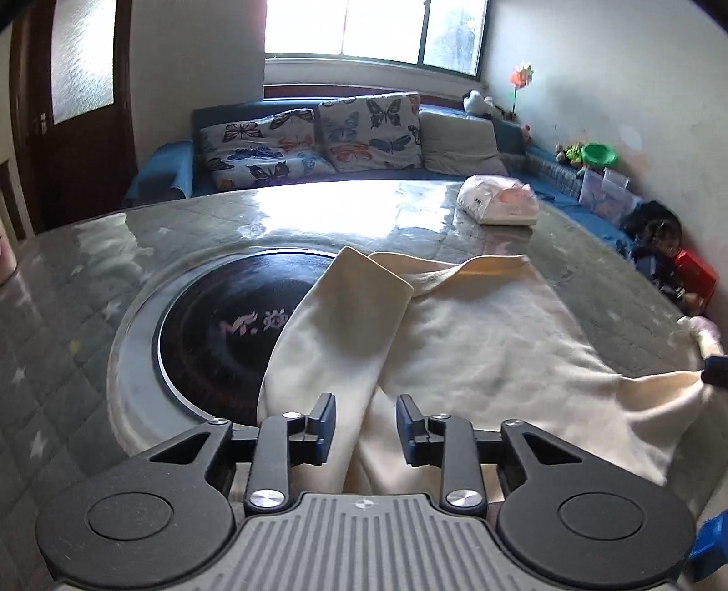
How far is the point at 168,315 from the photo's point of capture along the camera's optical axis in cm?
28.7

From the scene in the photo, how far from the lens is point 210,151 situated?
140.9 cm

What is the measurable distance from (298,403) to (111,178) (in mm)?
2214

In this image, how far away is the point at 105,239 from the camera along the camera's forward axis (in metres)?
0.382

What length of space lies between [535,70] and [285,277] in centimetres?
297.1

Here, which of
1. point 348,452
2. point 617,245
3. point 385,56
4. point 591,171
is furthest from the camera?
point 385,56

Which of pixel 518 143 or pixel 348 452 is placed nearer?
pixel 348 452

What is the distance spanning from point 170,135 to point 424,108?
1596 millimetres

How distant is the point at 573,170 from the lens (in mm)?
1845

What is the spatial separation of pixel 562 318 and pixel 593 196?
2008 millimetres

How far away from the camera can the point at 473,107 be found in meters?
2.023

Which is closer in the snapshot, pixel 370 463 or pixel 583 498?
pixel 583 498

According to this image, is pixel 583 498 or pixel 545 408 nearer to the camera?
pixel 583 498

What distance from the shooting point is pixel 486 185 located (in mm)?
484

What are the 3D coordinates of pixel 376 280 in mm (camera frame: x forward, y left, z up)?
(295, -9, 35)

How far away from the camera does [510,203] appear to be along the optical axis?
491mm

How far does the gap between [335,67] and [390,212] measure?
237.0 cm

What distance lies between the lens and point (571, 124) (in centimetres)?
187.3

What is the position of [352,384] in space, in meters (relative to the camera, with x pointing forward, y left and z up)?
(0.227, 0.009, -0.044)

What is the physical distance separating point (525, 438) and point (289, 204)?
1.583 ft

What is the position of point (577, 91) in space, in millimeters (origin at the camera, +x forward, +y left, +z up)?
(1694, -1562, 1696)

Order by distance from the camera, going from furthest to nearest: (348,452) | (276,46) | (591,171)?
(276,46) > (591,171) > (348,452)

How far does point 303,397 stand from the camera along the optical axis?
0.210m
